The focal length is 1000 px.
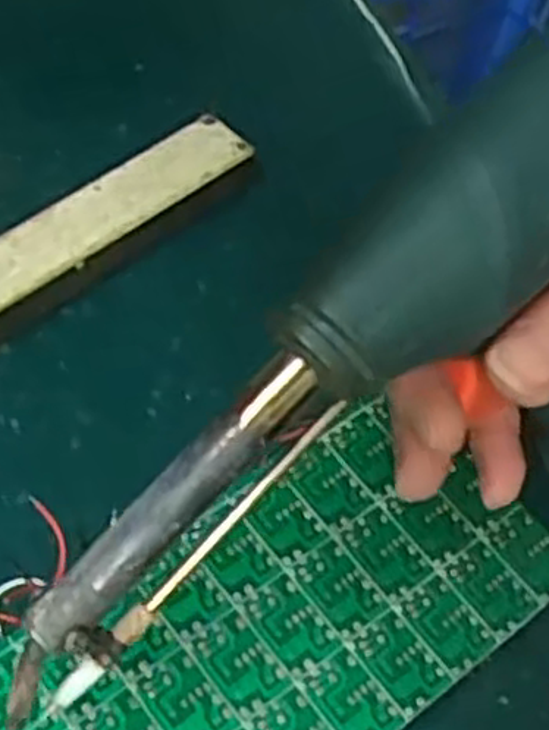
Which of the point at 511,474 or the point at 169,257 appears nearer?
the point at 511,474

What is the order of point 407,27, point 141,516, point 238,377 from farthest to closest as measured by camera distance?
point 407,27 → point 238,377 → point 141,516

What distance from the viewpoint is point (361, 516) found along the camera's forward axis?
306 mm

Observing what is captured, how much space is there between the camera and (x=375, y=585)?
0.966 feet

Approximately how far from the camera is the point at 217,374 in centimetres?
35.1

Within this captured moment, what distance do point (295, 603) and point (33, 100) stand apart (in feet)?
0.815

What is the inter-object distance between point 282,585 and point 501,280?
4.62 inches

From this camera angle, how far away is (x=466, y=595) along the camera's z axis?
29.8 centimetres

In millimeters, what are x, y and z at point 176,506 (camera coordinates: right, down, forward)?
(-21, 31, 214)

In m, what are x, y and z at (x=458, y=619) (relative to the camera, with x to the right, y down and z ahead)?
(0.054, 0.075, 0.294)

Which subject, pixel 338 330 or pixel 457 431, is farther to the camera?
pixel 457 431

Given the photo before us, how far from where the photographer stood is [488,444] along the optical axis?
27.5 cm

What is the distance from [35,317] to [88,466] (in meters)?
0.065

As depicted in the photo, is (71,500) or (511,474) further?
(71,500)

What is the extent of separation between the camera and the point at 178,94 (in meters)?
0.436

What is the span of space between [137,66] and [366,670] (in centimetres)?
28.0

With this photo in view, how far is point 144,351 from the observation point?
354 mm

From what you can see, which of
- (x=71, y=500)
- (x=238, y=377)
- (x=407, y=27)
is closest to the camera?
(x=71, y=500)

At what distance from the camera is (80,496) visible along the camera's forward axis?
317 mm

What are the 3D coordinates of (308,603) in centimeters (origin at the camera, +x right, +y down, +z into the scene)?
(1.0, 7.0, 28.8)

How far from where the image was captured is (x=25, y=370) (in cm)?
34.3

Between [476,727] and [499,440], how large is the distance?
0.086 m
